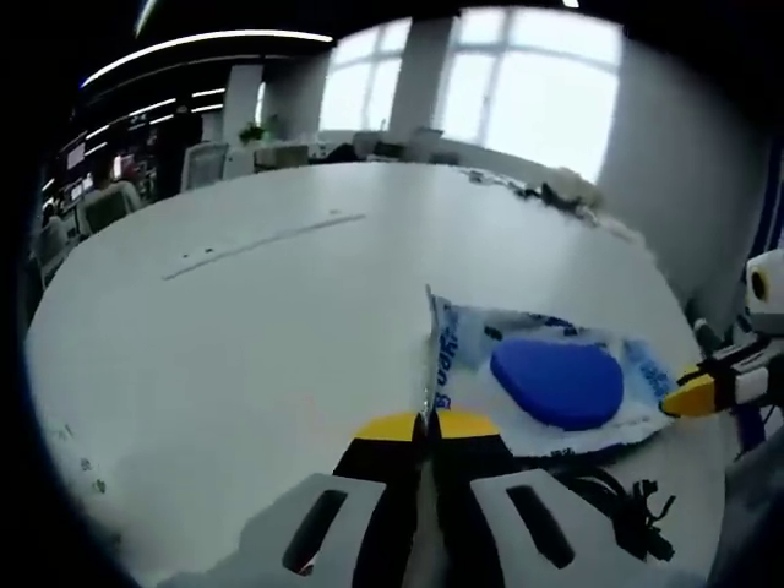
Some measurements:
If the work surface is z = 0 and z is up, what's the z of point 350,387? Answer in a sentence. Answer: It's 0 millimeters up.
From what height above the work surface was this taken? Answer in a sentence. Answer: The camera is at 126 millimeters.
